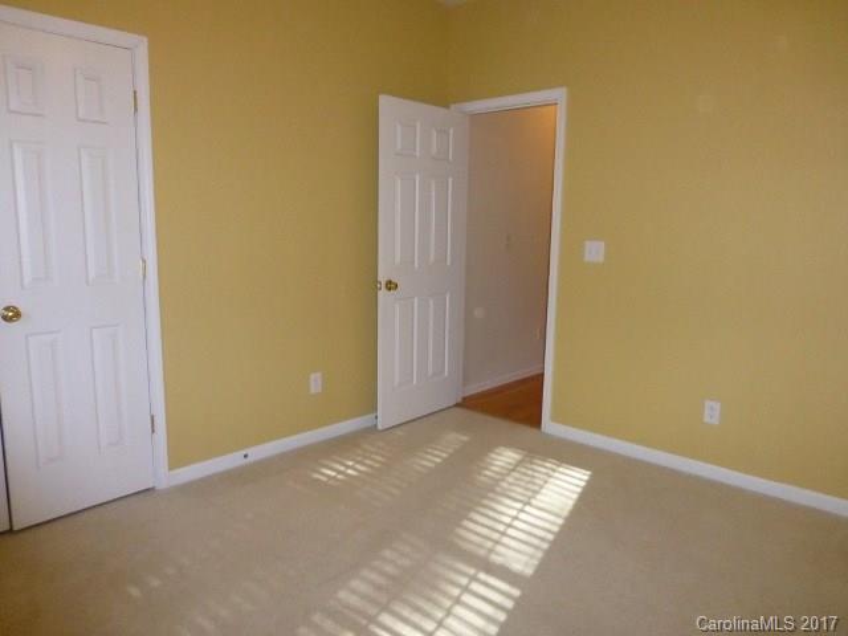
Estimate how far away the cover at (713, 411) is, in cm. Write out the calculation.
Edges: (711, 400), (711, 424)
Actual span ≈ 12.9 cm
Span in the image = 424 - 400 = 24 px
Focal length ≈ 590 px
Depth = focal length · actual span / span in the image = 590 · 12.9 / 24 = 317.1 cm
